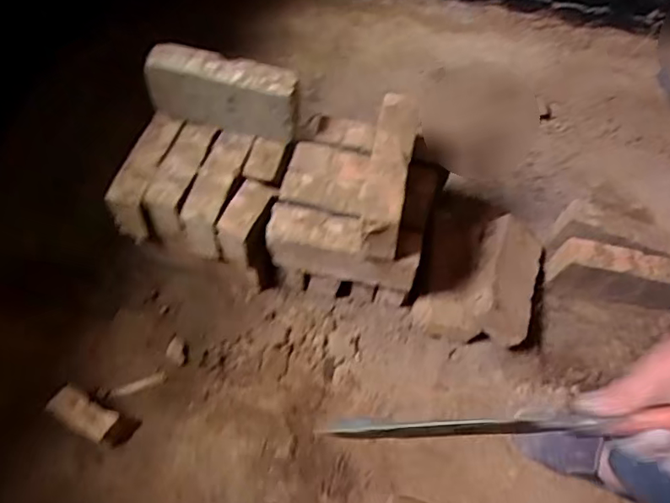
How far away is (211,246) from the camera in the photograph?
92.0 centimetres

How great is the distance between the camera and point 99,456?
0.870 meters

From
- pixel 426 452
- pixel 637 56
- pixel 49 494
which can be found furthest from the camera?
pixel 637 56

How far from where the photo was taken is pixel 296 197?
3.057ft

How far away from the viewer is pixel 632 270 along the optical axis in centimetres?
103.4

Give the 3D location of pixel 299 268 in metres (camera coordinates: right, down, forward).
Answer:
(-0.062, 0.030, 0.955)

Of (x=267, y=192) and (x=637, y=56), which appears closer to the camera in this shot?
(x=267, y=192)

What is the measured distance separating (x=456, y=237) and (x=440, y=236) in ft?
0.118

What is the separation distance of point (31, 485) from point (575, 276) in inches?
38.84

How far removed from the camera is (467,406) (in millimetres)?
1021

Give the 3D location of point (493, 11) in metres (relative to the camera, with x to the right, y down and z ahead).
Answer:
(0.469, -0.712, 1.637)

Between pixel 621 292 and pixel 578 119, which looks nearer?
pixel 621 292

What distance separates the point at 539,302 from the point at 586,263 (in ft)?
0.385

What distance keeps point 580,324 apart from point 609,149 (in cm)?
57.5

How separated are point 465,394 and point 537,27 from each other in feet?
3.861

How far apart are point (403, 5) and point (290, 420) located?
1253 millimetres

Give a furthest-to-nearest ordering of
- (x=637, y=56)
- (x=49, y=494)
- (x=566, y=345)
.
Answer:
(x=637, y=56), (x=566, y=345), (x=49, y=494)

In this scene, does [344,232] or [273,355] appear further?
[273,355]

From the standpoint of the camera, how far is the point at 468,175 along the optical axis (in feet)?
4.553

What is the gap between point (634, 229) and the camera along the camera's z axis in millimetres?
1099

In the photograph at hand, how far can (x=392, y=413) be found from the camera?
1.003 metres

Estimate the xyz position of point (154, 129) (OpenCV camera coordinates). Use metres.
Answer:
(-0.312, -0.211, 0.956)

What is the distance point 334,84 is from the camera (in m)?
1.533
